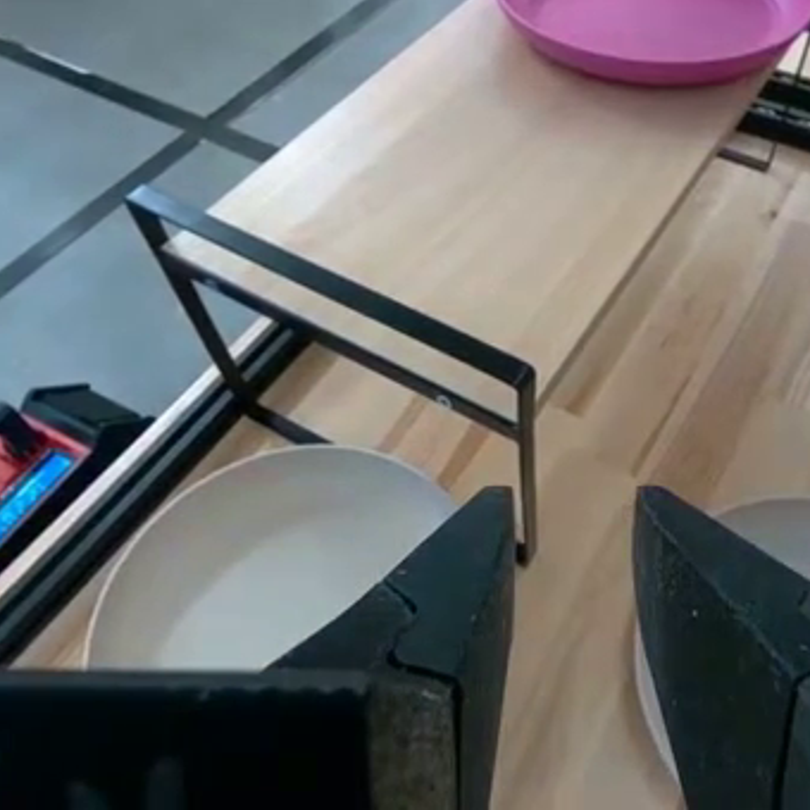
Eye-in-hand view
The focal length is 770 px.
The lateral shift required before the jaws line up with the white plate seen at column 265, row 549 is 15 cm to the left.
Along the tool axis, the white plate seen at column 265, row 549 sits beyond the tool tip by 27 cm.
